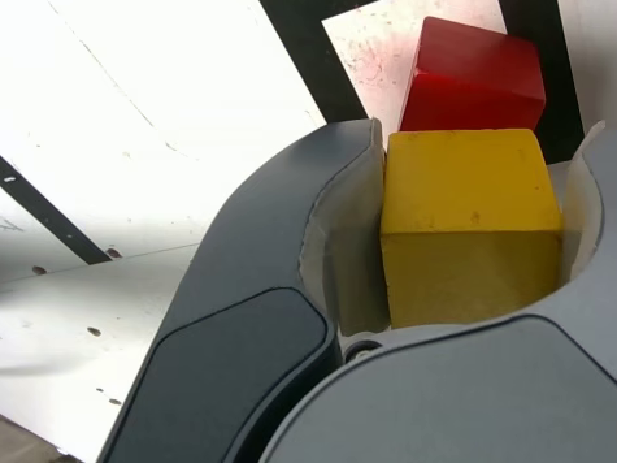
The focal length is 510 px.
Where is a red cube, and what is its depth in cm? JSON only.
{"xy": [474, 79], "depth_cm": 14.9}
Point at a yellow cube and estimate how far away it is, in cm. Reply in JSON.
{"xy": [472, 226], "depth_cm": 10.7}
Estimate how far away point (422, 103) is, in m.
0.153
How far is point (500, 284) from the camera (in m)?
0.113
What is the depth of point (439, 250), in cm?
10.9
